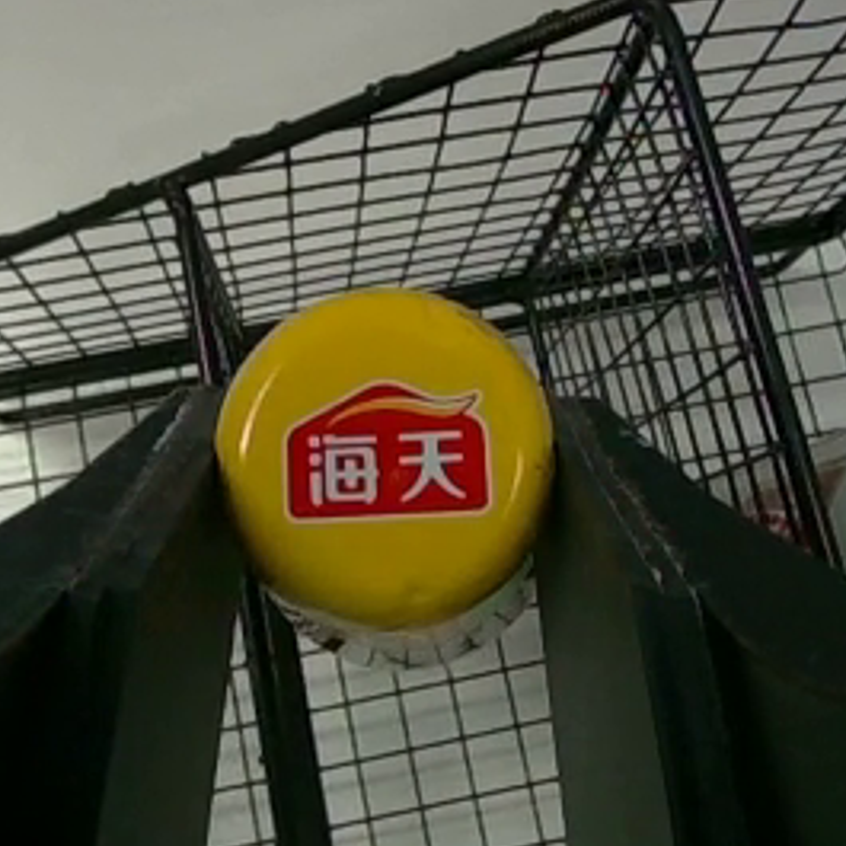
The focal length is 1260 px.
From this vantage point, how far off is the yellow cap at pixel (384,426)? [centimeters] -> roughly 12.0 cm
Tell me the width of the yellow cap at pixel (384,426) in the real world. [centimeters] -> roughly 3.1 cm
